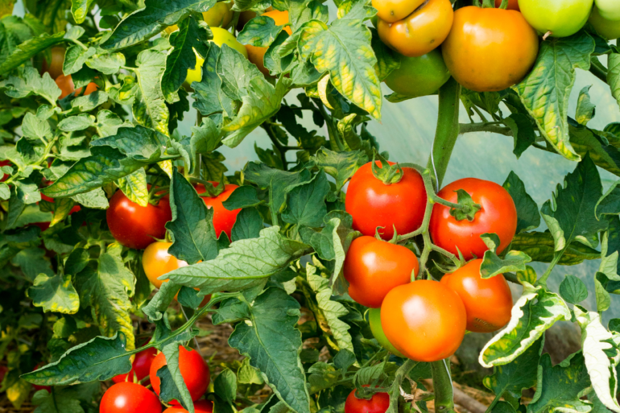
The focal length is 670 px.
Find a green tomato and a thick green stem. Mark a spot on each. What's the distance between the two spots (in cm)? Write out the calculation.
Green tomato: at (419, 74), depth ~ 52.1 cm
Thick green stem: at (445, 129), depth ~ 56.0 cm
Offset across the image ~ 4.8 cm
Depth offset = 56.0 - 52.1 = 3.9 cm
Straight-line distance = sqrt(offset across the image**2 + depth offset**2) = sqrt(4.8**2 + 3.9**2) = 6.2 cm
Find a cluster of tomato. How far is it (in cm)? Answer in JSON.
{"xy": [395, 264], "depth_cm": 51.8}
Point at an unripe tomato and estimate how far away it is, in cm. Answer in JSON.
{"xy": [489, 48], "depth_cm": 48.0}
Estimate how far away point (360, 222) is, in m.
0.57
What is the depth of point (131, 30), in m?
0.52
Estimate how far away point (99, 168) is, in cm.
52.3
